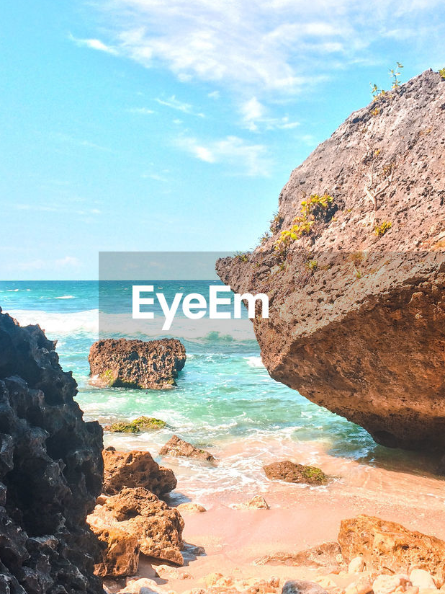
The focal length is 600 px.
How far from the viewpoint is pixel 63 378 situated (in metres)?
5.15

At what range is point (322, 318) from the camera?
33.3ft

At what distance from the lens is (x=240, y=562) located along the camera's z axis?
7811 millimetres

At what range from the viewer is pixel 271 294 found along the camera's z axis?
39.7 ft

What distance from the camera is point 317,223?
1236 centimetres

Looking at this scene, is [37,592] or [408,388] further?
[408,388]

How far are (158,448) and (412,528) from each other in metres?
6.77

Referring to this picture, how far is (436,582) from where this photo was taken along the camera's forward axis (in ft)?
20.0

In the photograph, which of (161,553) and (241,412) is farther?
(241,412)

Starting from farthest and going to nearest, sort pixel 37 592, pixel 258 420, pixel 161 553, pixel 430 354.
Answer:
pixel 258 420, pixel 430 354, pixel 161 553, pixel 37 592

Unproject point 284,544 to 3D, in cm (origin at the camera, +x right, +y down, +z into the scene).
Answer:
(87, 348, 839)

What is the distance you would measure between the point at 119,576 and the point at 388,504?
5.09 m

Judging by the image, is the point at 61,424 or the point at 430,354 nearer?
the point at 61,424

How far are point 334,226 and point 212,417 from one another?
26.1 ft

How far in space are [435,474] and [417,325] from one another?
3804 millimetres

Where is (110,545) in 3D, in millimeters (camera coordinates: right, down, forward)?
(-1277, 2827, 6737)

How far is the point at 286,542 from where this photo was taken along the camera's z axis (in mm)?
8483

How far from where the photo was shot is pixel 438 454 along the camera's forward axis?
11.9m

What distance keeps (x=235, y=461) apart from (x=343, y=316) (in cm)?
491

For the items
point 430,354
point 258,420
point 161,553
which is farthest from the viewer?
point 258,420

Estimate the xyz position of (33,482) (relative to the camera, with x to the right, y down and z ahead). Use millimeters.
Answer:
(-1449, 1422, 4515)

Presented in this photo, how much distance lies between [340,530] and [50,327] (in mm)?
39259

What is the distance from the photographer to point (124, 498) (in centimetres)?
859
